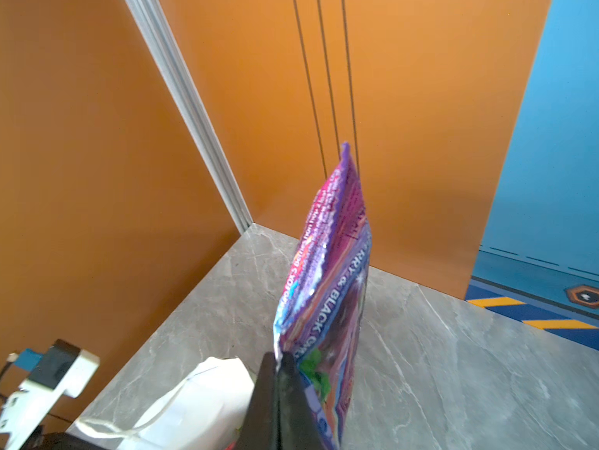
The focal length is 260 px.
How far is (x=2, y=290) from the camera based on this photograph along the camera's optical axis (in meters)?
0.433

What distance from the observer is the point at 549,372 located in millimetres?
457

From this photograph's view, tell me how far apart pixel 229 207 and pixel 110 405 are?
0.534m

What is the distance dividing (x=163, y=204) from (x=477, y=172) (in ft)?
2.120

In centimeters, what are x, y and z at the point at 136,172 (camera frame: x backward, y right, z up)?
(-56.7, -37.8, 11.3)

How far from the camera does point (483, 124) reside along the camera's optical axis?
0.343m

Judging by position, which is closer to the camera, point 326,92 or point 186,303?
point 326,92

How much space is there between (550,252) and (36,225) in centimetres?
85.1

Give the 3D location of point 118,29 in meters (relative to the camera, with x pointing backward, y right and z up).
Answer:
(-0.477, -0.360, 0.363)

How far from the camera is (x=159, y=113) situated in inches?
22.69

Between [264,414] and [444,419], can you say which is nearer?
[264,414]

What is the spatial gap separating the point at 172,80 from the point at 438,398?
2.578ft

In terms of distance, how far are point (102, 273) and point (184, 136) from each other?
0.358 meters

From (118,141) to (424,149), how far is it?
0.591 metres

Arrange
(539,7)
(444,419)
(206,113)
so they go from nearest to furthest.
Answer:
(539,7)
(444,419)
(206,113)

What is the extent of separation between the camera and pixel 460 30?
295 mm

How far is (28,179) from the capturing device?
42.4cm

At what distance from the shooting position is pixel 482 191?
1.311 feet

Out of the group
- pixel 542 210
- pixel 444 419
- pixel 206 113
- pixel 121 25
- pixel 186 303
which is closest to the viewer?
pixel 542 210

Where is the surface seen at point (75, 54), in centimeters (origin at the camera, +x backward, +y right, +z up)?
(-43.5, -41.2, 29.2)

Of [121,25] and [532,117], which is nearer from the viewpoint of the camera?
[532,117]

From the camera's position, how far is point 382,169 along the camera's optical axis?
46.6cm

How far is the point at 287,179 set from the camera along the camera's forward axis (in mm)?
626
